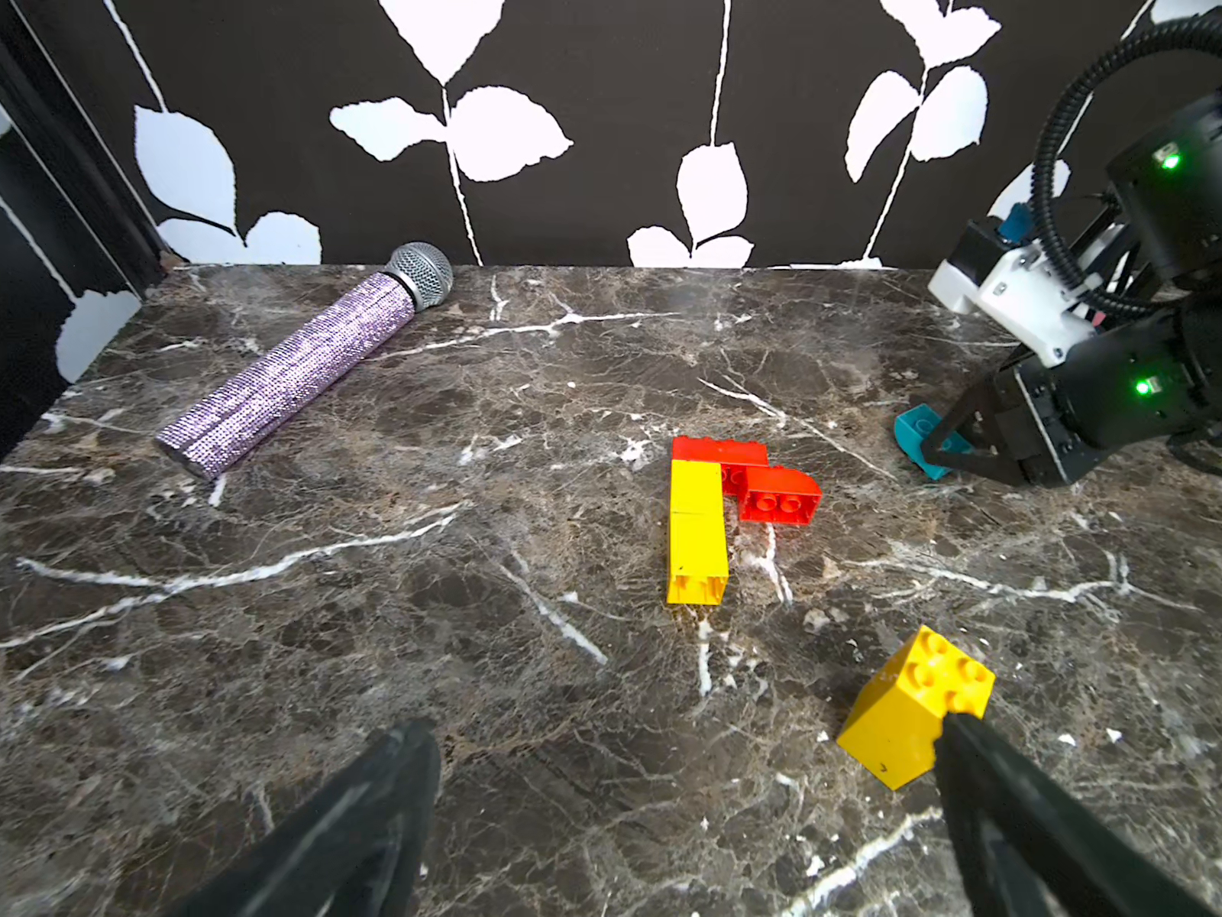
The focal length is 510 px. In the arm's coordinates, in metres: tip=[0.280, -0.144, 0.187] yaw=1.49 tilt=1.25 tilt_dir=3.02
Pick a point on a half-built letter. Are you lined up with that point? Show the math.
Half-built letter: pixel (699, 516)
Where the gripper would land if it went straight down: (634, 877)
Offset right in the picture ~ 0.029 m
Offset up in the picture ~ 0.153 m
Picture right, in the arm's axes = (cos(yaw), sin(yaw)) = (cos(1.49), sin(1.49)) = (0.081, 0.997)
Picture up, in the arm's axes = (-sin(yaw), cos(yaw)) = (-0.997, 0.081)
Move = offset right * picture right + offset up * picture up = 0.029 * (0.081, 0.997) + 0.153 * (-0.997, 0.081) = (-0.150, 0.041) m
Target = tip + move = (0.280, -0.144) + (-0.150, 0.041) = (0.130, -0.103) m
Length of the move = sqrt((-0.150)**2 + 0.041**2) = 0.156 m
Lined up (within 0.02 m)? 0.156 >= 0.02, so no
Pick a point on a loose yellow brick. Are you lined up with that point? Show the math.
Loose yellow brick: pixel (906, 708)
Where the gripper would land if it went straight down: (634, 877)
Offset right in the picture ~ 0.104 m
Offset up in the picture ~ 0.043 m
Picture right, in the arm's axes = (cos(yaw), sin(yaw)) = (cos(1.49), sin(1.49)) = (0.081, 0.997)
Picture up, in the arm's axes = (-sin(yaw), cos(yaw)) = (-0.997, 0.081)
Move = offset right * picture right + offset up * picture up = 0.104 * (0.081, 0.997) + 0.043 * (-0.997, 0.081) = (-0.034, 0.107) m
Target = tip + move = (0.280, -0.144) + (-0.034, 0.107) = (0.246, -0.037) m
Length of the move = sqrt((-0.034)**2 + 0.107**2) = 0.112 m
Lined up (within 0.02 m)? 0.112 >= 0.02, so no
